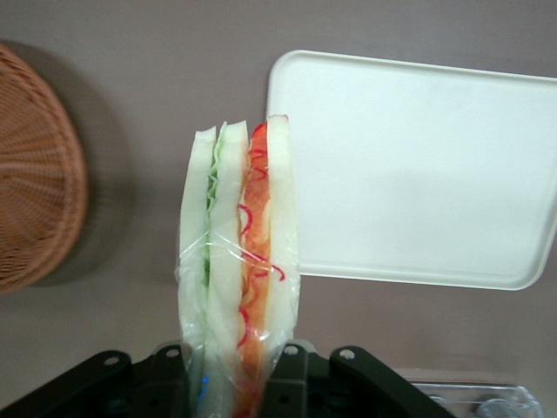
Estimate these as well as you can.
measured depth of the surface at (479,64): 38.3 centimetres
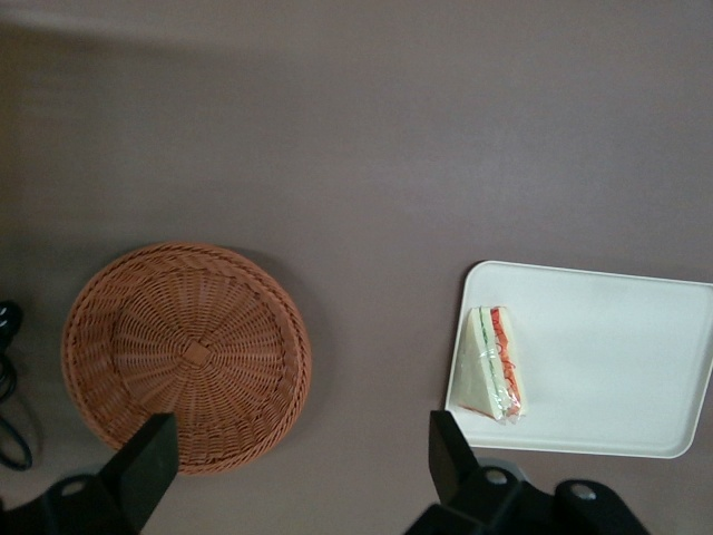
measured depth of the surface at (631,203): 56.7 centimetres
